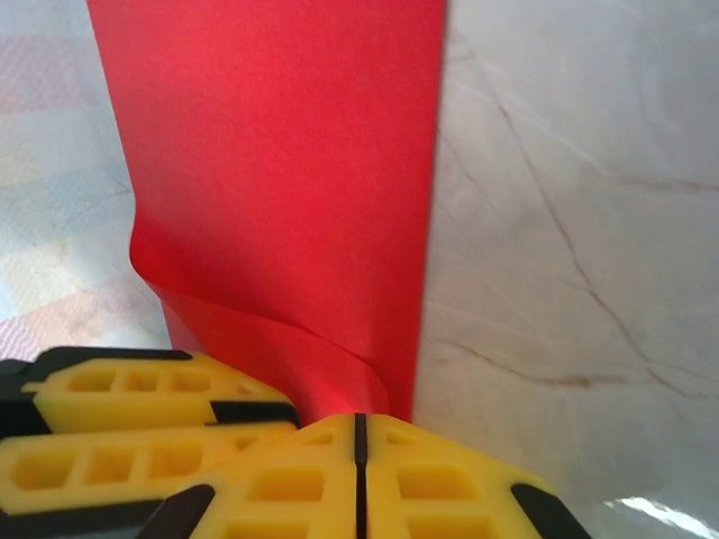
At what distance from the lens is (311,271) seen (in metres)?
0.09

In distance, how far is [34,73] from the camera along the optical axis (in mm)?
138

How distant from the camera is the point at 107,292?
174 mm

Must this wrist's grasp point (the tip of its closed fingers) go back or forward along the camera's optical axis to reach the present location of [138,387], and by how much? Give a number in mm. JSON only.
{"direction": "forward", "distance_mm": 28}

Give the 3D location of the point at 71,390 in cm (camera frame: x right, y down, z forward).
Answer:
(-7.1, 3.0, 11.0)

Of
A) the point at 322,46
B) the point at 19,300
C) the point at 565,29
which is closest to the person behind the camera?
the point at 565,29

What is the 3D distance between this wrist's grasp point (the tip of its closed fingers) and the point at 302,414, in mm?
30

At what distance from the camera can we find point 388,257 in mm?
80

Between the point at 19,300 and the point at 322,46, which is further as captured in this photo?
the point at 19,300

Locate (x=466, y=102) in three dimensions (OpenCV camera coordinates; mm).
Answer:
(16, -23, 61)

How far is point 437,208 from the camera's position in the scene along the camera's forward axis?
2.76 inches

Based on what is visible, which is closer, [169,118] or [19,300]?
[169,118]

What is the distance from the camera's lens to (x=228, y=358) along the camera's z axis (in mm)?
128

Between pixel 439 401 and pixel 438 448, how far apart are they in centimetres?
1.4

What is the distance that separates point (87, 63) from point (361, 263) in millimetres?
96

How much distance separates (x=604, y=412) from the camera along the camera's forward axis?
66mm

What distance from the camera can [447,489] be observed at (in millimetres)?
71

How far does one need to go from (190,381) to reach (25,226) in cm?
14.5

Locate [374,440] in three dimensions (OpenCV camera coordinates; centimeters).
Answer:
(0.4, 2.9, 7.6)

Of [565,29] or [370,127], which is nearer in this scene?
[565,29]

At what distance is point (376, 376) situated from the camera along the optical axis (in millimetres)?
94

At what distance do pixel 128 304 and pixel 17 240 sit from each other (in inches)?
4.26

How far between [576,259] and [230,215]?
0.245ft

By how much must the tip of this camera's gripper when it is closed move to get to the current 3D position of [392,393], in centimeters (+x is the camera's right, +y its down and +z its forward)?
(0.7, -0.9, 0.0)

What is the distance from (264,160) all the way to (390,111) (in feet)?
0.11

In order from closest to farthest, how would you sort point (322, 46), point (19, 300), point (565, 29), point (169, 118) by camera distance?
1. point (565, 29)
2. point (322, 46)
3. point (169, 118)
4. point (19, 300)

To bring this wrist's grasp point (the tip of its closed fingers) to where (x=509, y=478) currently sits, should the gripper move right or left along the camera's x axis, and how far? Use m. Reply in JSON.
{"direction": "right", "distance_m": 0.021}
